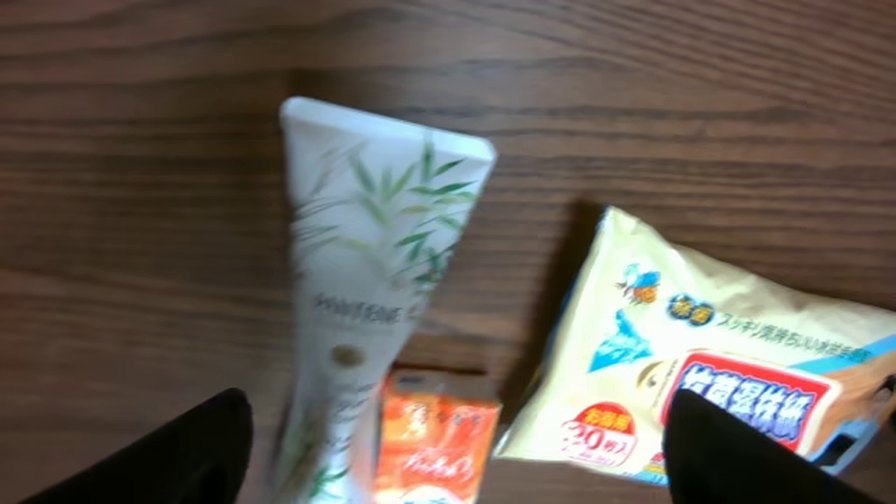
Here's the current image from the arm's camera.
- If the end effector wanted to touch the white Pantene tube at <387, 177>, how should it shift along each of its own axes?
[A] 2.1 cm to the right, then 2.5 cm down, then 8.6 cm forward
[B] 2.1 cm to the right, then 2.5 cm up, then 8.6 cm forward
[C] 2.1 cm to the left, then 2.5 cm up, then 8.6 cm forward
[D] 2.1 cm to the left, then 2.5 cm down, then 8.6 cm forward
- C
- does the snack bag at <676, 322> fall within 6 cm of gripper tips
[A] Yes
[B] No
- B
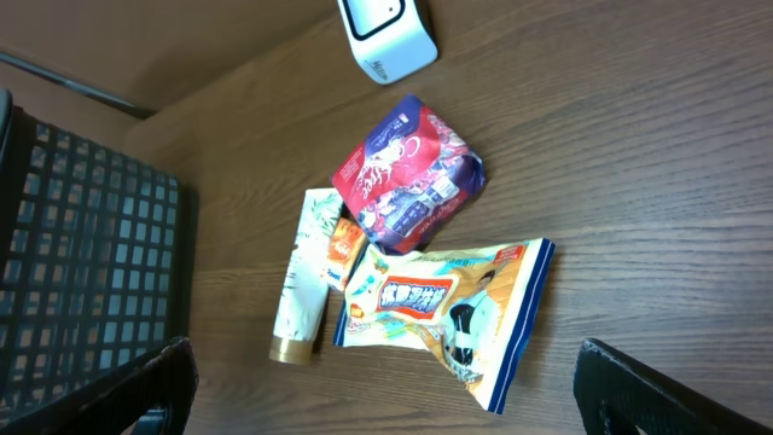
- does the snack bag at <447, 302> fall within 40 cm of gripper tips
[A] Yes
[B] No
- A
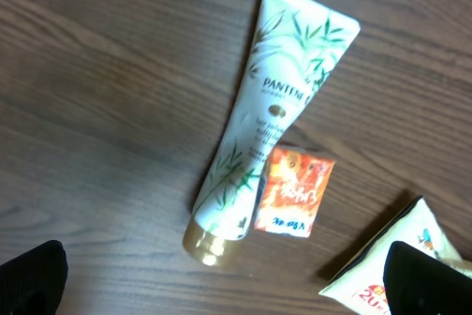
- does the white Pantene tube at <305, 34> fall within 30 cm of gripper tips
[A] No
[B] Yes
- B
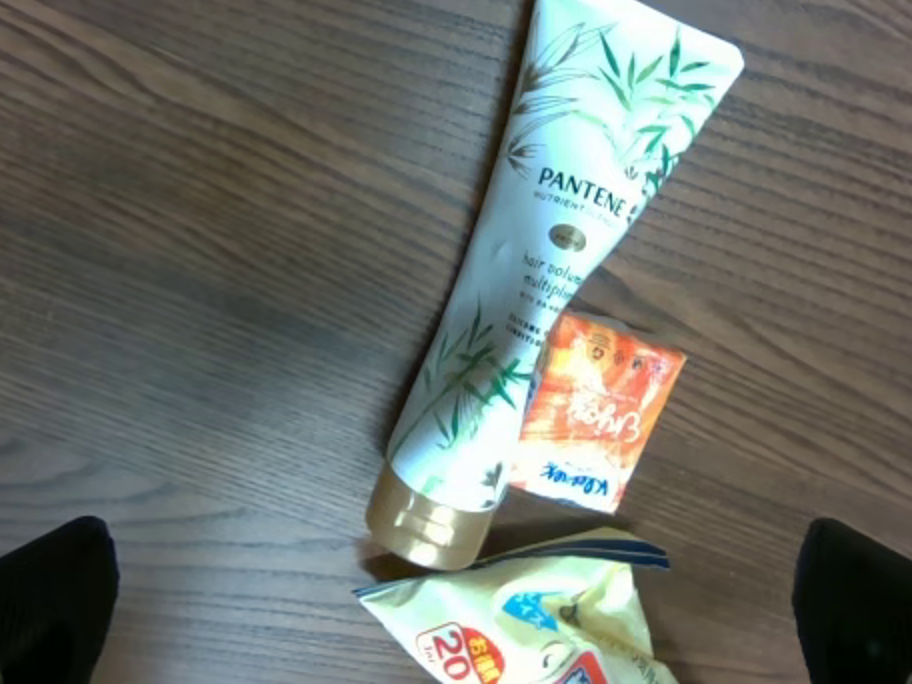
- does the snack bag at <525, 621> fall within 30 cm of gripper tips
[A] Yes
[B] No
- A
